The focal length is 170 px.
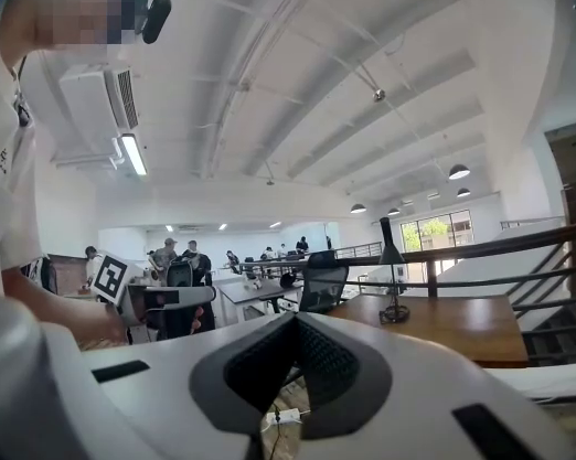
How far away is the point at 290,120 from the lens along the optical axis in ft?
10.029

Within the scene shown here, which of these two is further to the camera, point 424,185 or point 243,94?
point 424,185

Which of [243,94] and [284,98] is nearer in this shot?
[243,94]

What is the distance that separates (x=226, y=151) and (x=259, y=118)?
4.350ft

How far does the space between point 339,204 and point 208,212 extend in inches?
197.16

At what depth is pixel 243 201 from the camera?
495.0 cm

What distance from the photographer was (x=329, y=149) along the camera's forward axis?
4.190 metres

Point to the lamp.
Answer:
(392, 284)

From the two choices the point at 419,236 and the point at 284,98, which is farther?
the point at 419,236

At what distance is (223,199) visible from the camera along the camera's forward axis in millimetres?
4680

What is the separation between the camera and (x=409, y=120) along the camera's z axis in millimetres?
2975

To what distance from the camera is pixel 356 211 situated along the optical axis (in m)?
5.470

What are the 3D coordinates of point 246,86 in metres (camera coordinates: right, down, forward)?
(-0.607, -2.046, 1.939)

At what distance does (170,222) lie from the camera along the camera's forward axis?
395.6cm

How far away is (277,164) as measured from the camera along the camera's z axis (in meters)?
5.006

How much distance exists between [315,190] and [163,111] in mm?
5191

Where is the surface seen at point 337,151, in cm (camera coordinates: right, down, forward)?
(139.5, -226.5, 444.2)

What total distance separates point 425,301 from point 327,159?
4.842 metres
